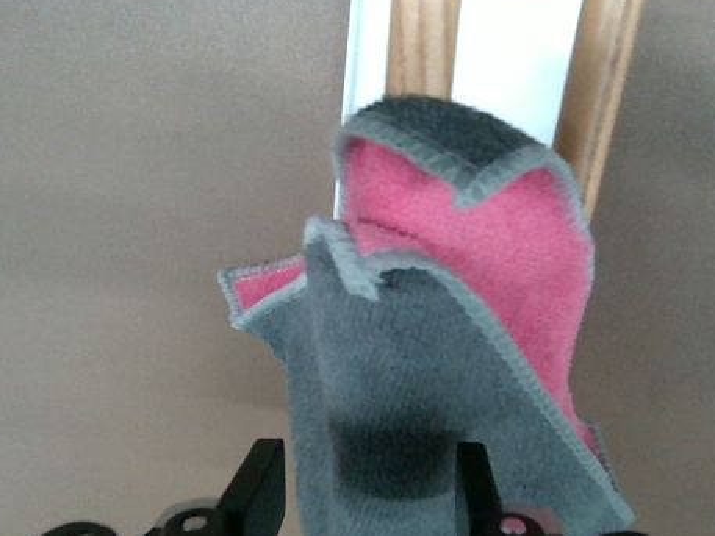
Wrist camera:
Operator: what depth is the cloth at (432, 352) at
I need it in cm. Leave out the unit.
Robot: 13.9
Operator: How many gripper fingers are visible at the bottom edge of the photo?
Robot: There are two gripper fingers visible.
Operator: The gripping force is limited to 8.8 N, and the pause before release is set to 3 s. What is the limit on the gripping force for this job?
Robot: The gripping force is limited to 8.8 N.
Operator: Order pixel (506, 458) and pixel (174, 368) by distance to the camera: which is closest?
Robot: pixel (506, 458)
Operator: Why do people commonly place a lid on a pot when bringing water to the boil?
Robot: A lid keeps heat in the pot, so the water boils sooner.
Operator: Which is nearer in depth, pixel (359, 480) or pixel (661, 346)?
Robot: pixel (359, 480)
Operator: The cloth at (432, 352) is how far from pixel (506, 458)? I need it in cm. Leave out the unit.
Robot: 4.4
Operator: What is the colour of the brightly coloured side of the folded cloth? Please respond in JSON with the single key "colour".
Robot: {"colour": "pink"}
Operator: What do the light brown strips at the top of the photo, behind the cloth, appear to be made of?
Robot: The light brown strips appear to be made of wood.
